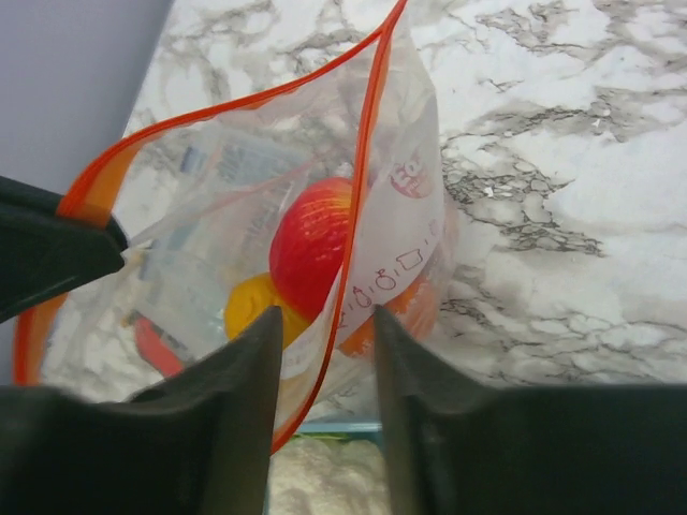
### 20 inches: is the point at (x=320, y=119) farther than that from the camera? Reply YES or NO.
NO

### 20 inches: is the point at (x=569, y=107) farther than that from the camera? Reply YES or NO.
NO

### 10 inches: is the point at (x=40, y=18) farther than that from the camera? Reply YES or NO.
YES

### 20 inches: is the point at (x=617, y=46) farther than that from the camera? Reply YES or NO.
NO

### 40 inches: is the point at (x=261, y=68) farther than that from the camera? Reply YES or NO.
NO

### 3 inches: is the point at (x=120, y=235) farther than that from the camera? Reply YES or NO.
YES

